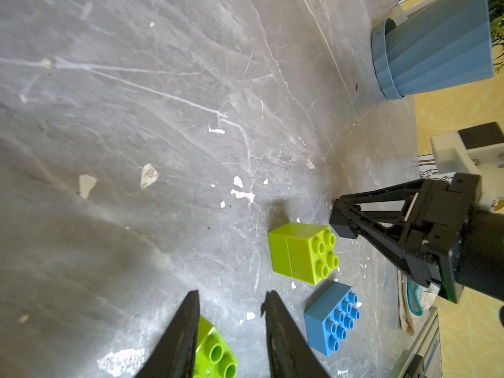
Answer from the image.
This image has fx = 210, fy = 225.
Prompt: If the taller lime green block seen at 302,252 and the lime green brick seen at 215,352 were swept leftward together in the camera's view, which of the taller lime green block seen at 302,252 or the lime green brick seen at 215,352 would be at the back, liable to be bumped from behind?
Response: the taller lime green block

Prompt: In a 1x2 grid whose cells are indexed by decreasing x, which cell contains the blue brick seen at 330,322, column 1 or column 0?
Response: column 0

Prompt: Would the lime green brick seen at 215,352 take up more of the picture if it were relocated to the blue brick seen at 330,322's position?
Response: no

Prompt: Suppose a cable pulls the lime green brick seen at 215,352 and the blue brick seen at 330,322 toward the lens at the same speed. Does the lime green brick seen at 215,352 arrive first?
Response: yes

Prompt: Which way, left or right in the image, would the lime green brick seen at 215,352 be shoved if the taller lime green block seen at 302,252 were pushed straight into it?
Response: left

